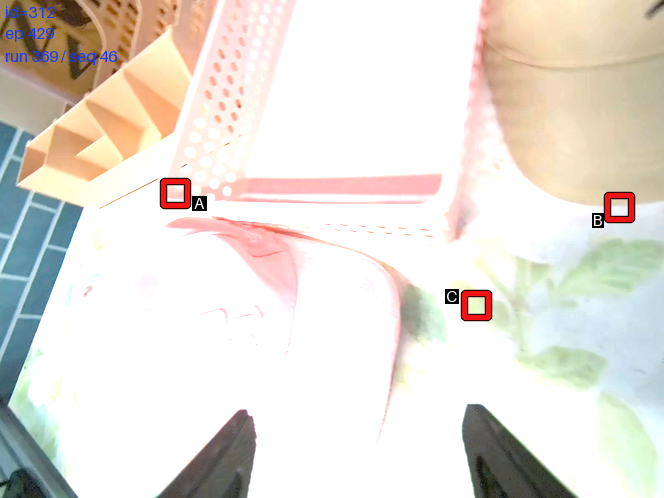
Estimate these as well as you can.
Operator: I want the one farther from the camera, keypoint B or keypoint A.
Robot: keypoint A
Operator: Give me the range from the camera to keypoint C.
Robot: ~19 centimeters
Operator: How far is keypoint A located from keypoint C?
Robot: ~27 centimeters
